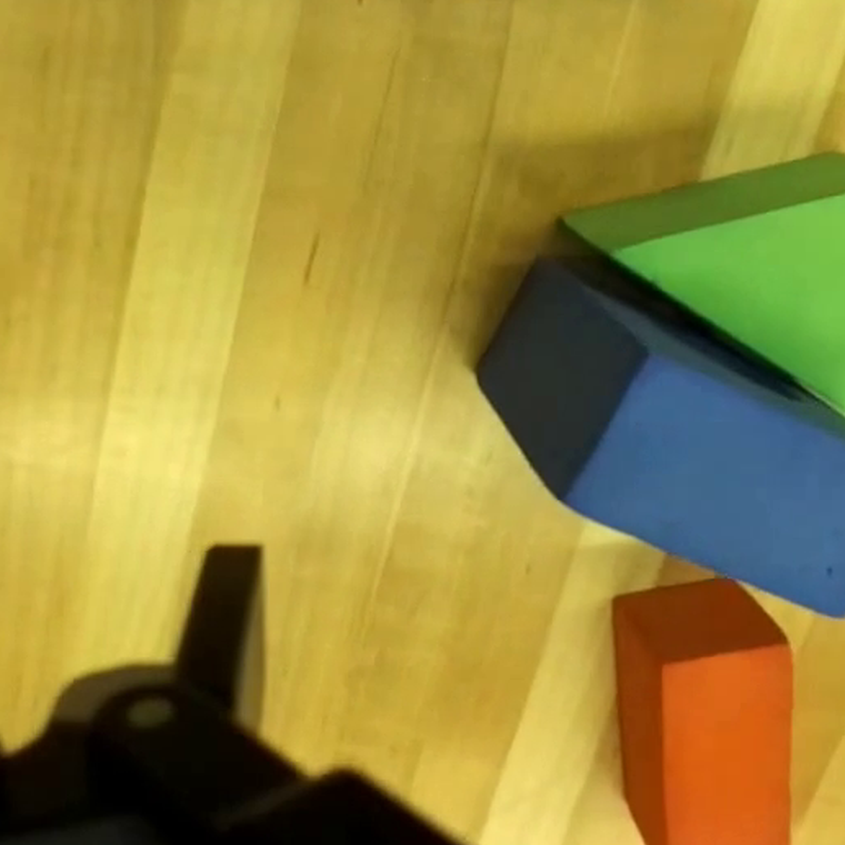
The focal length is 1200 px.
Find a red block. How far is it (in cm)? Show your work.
Pixel: (726, 757)
Endpoints: (618, 731), (791, 724)
Span in the image = √((791 - 618)² + (731 - 724)²) = 173 px
Physical span ≈ 4.8 cm
Depth = focal length × physical span / span in the image = 1200 × 4.8 / 173 = 33.3 cm
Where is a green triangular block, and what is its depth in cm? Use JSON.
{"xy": [816, 283], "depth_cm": 27.0}
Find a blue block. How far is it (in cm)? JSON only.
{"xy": [742, 479], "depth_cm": 24.3}
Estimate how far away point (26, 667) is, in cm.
31.9
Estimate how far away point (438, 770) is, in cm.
35.3
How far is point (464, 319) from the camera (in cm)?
30.1
